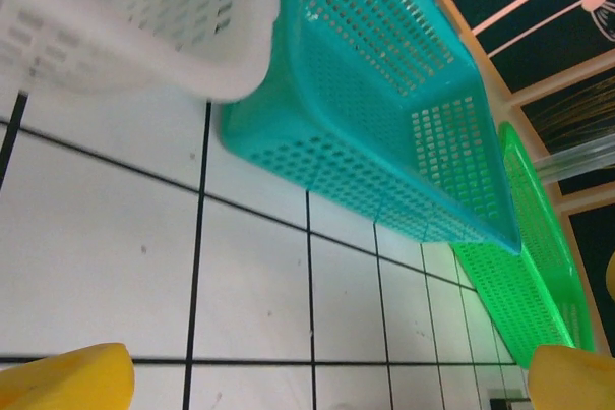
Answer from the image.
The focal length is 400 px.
Along the camera's depth axis, is the teal basket at [369, 114] farther or closer than the white basket at [86, 32]?
Farther

Which way in the image should the gripper move, vertically, to close in on the white basket at [86, 32]? Reply with up or down.
Up

The teal basket at [369, 114]: which way does the white basket at [86, 32] have to move to get there, right or left?
Right

